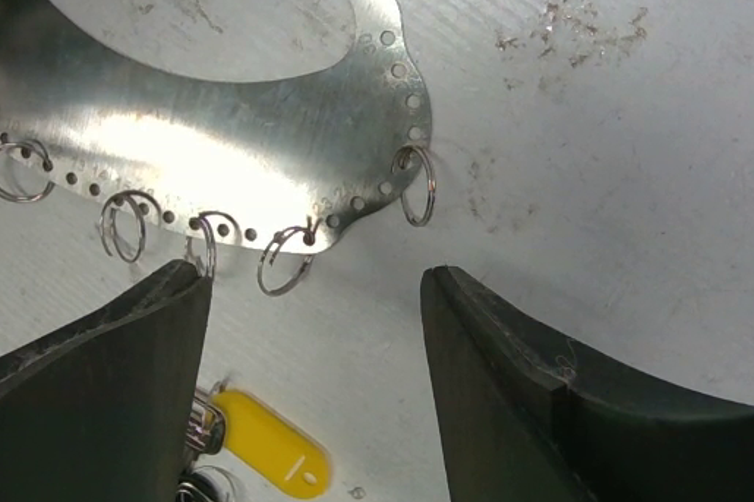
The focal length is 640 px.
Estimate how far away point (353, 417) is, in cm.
20.9
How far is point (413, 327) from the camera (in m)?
0.197
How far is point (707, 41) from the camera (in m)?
0.161
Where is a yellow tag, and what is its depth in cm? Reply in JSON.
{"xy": [265, 442], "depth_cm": 21.7}
